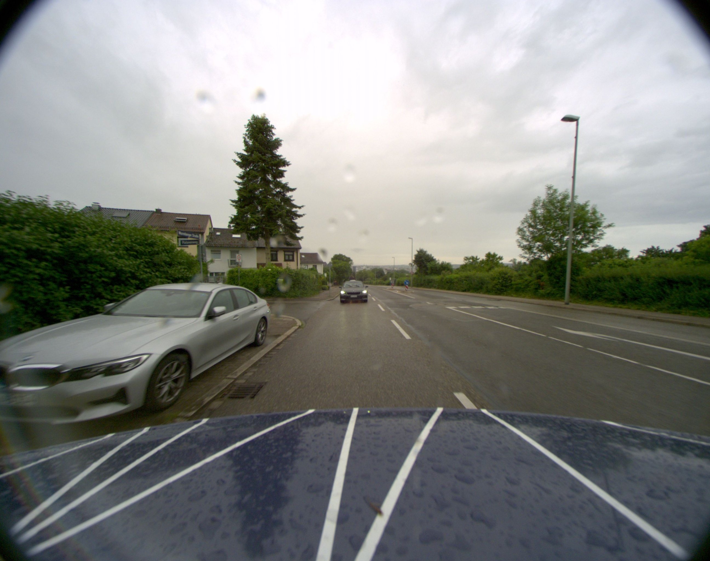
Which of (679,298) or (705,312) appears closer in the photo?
(705,312)

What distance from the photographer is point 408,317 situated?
10.5 m

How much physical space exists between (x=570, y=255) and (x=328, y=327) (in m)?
14.1

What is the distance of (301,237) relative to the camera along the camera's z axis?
26.5 meters

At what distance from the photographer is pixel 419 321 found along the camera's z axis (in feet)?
31.3

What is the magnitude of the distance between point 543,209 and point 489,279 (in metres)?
8.73

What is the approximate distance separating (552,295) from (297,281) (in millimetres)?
18365

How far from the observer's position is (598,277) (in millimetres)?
13993

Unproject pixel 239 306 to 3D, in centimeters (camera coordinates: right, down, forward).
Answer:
(-271, 53, 576)

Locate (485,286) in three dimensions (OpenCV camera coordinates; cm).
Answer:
(1333, 33, 2573)

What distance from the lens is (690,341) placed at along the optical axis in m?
6.49

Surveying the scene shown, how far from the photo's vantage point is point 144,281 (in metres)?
7.42

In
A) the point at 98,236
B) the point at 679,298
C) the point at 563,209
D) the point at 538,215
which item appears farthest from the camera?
the point at 538,215

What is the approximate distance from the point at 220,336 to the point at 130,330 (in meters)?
1.13

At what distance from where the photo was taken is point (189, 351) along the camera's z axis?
3.34 meters

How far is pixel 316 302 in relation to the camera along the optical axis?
18.5 meters

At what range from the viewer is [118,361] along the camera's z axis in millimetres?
2638

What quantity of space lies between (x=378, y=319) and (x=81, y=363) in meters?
8.69

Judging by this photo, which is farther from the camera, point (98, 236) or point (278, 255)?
point (278, 255)

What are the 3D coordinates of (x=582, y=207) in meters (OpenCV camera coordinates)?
(14.28, -4.80, 15.75)

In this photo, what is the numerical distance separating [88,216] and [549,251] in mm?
22010

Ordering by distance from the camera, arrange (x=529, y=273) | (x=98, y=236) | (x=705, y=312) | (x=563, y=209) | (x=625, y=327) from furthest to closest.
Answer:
(x=529, y=273)
(x=563, y=209)
(x=705, y=312)
(x=625, y=327)
(x=98, y=236)

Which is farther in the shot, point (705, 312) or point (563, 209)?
point (563, 209)
